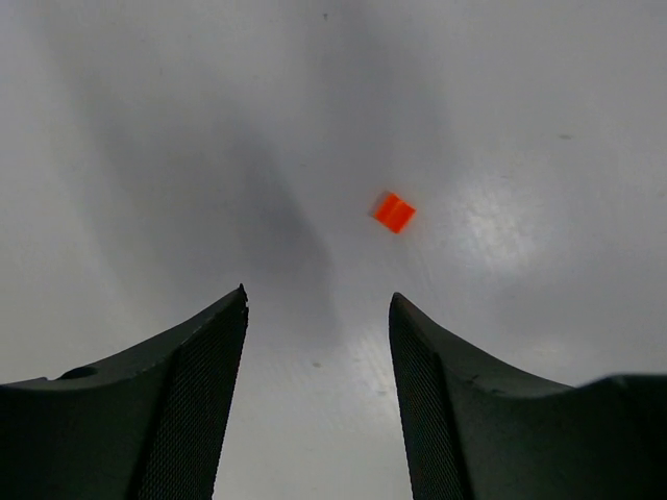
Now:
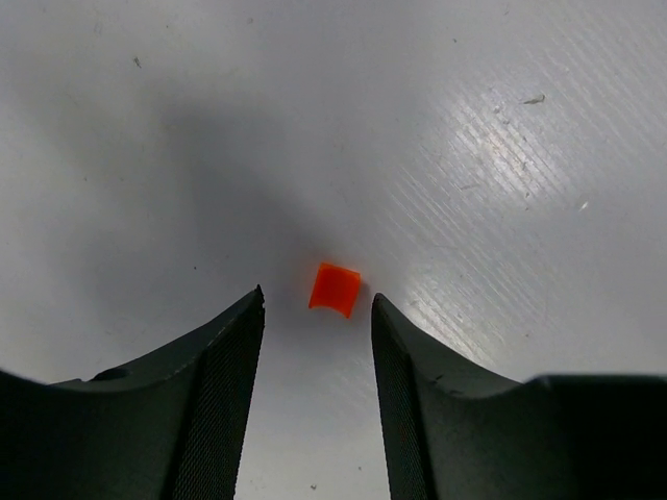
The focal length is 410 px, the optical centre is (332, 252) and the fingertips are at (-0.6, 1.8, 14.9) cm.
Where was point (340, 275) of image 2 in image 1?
[398, 201]
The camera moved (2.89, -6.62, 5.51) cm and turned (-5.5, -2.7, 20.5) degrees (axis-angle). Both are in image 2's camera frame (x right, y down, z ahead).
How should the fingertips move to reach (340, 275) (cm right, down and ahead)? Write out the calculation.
Match in image 1: (398, 201)
Lens distortion: small
With the camera's turn undone = (398, 201) rotated by (5.5, 2.7, -20.5) degrees = (389, 137)
Disparity in y = 137 − 275 = -138 px
Pixels from centre = 137 − 252 = -115 px
Depth = (focal length × move down − pixels from centre × move ahead) / disparity = (410 × (-6.62) − (-115) × 5.51) / (-138) = (-2714.2 − (-633.65)) / (-138) = -2080.55 / (-138) = 15.1 cm
Right of the camera = (x − centre x) × depth / focal length = (340 − 332) × 15.1 / 410 = 0.3 cm
Down from the camera = (y − centre y) × depth / focal length = (275 − 252) × 15.1 / 410 = 0.8 cm
From the fingertips = (right, down, depth) − fingertips = (0.3, 0.8, 15.1) − (-0.6, 1.8, 14.9) = (0.9, -1.0, 0.2) cm
If I closed now, would that point be between the fingertips? maybe
